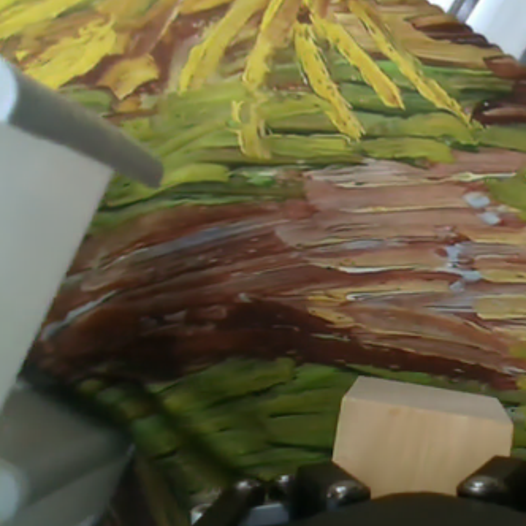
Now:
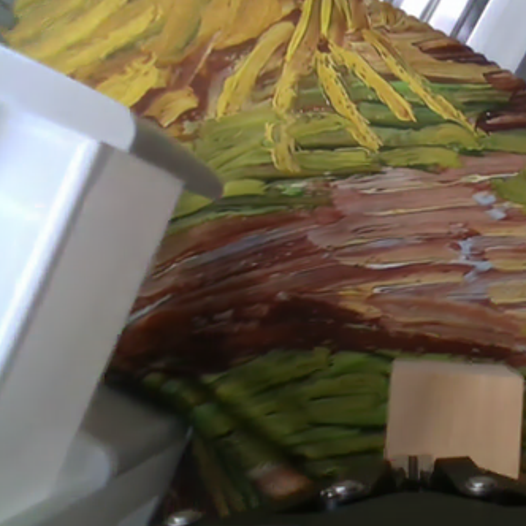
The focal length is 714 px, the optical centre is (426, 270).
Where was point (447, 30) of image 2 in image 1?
[445, 6]
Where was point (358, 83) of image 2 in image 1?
[341, 60]
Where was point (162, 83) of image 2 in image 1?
[119, 49]
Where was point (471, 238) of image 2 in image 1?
[459, 244]
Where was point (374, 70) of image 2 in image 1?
[360, 47]
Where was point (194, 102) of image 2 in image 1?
[154, 72]
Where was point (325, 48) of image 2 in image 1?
[306, 18]
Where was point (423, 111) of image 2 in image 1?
[413, 97]
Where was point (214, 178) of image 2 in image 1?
[154, 161]
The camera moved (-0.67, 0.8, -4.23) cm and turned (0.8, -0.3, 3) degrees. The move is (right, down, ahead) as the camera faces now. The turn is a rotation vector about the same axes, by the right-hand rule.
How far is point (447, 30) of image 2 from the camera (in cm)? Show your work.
Same point in image 1: (445, 6)
Lens distortion: small
Corrected for the turn = (445, 6) rotated by (-0.8, 0.3, -3) degrees = (435, 17)
Parallax in y = 17 - 30 = -13 px
Pixels from centre = 17 - 270 = -253 px
Depth = (focal length * move down - pixels from centre * move ahead) / parallax = (714 * 0.8 - (-253) * (-4.23)) / (-13) = (571.2 - 1070.19) / (-13) = -498.99 / (-13) = 38.4 cm
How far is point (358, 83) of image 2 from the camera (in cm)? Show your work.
Same point in image 1: (341, 60)
Lens distortion: small
Corrected for the turn = (341, 60) rotated by (-0.8, 0.3, -3) degrees = (335, 76)
Parallax in x = 335 - 358 = -23 px
Pixels from centre = 335 - 426 = -91 px
Depth = (focal length * move right - pixels from centre * move ahead) / parallax = (714 * (-0.67) - (-91) * (-4.23)) / (-23) = (-478.38 - 384.93) / (-23) = -863.31 / (-23) = 37.5 cm
